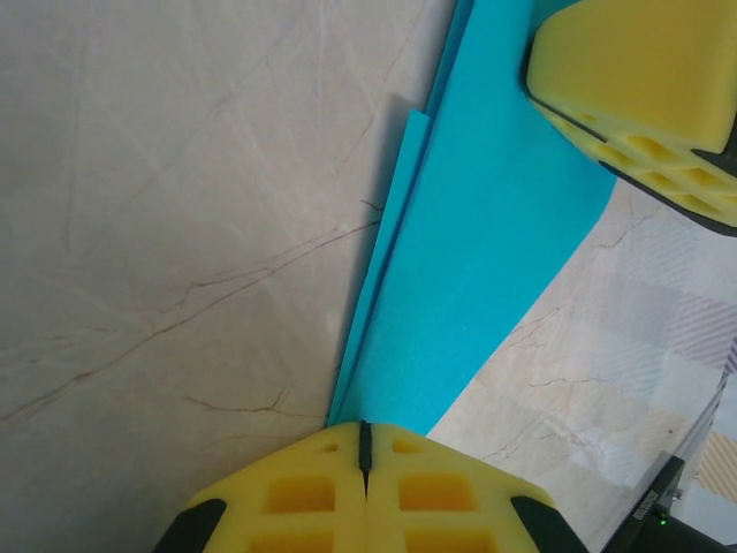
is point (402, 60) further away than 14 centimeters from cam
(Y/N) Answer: N
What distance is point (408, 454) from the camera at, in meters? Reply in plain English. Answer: Point (408, 454) appears at a camera distance of 0.076 meters.
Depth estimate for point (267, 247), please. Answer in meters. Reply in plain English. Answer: Point (267, 247) lies at roughly 0.068 meters from the camera.
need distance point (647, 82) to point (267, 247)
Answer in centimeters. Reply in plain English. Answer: The estimated distance from point (267, 247) to point (647, 82) is 7.2 centimeters.
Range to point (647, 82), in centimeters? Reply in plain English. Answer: Point (647, 82) has a depth from the camera of 7.8 centimeters.
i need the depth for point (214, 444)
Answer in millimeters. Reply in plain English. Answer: The estimated depth of point (214, 444) from the camera is 71 millimeters.
